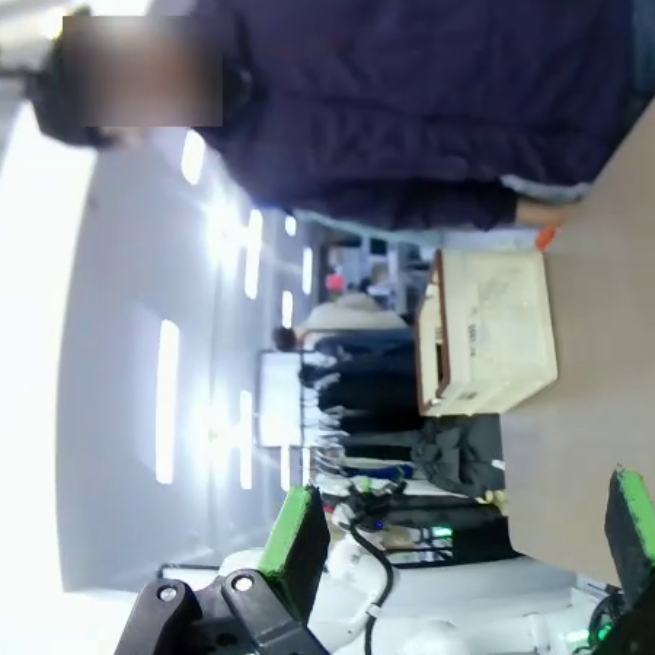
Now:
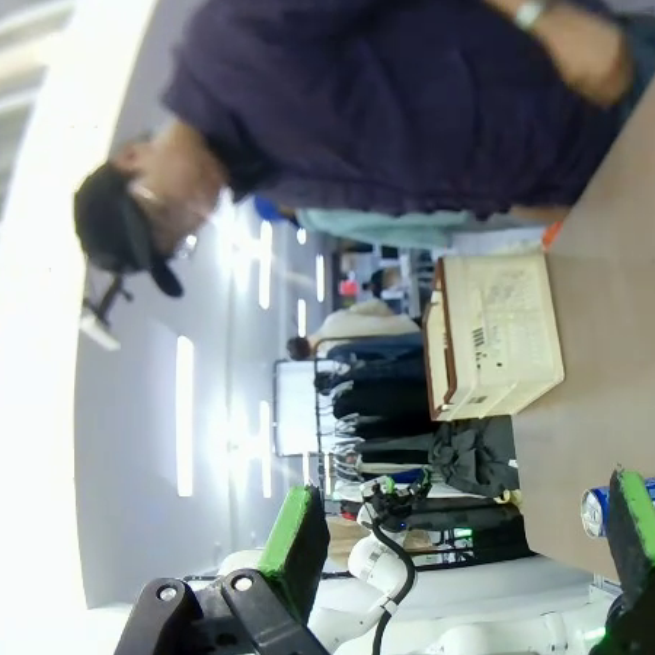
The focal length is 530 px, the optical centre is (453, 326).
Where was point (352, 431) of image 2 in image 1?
[336, 424]
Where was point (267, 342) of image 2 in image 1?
[251, 332]
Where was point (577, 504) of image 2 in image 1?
[566, 504]
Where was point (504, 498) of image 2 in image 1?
[486, 499]
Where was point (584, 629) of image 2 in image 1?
[566, 631]
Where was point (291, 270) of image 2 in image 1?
[280, 258]
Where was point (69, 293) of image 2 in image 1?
[57, 272]
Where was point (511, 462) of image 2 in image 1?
[495, 462]
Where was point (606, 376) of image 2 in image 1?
[601, 376]
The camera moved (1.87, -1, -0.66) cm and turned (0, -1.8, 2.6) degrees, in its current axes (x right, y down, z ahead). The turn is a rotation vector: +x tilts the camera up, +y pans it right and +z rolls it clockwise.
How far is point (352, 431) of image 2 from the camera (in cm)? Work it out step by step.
Match in image 1: (336, 424)
Lens distortion: small
Without the rotation = (336, 424) rotated by (0, 1.8, -2.6) degrees = (358, 428)
Parallax in x = 358 - 352 = 6 px, too small to triangulate
Depth ~ 190.6 cm
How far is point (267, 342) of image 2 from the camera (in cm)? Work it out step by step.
Match in image 1: (251, 332)
Lens distortion: too large to triangulate
Depth ~ 347.9 cm
